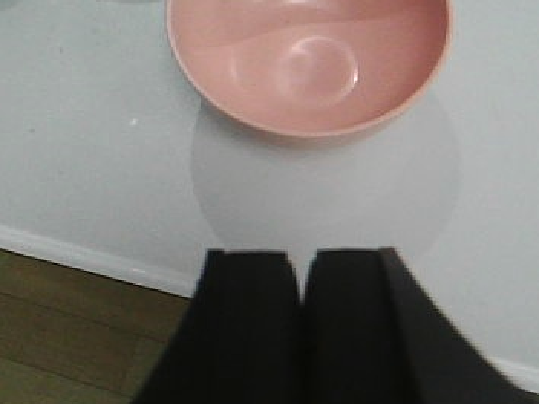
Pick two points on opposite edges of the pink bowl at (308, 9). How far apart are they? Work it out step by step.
Real size ≈ 13.4 cm
Edge pixels: (167, 19), (449, 19)
Size in the image = 449 - 167 = 282 px
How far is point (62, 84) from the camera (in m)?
0.400
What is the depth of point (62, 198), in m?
0.370
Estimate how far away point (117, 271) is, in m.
0.355
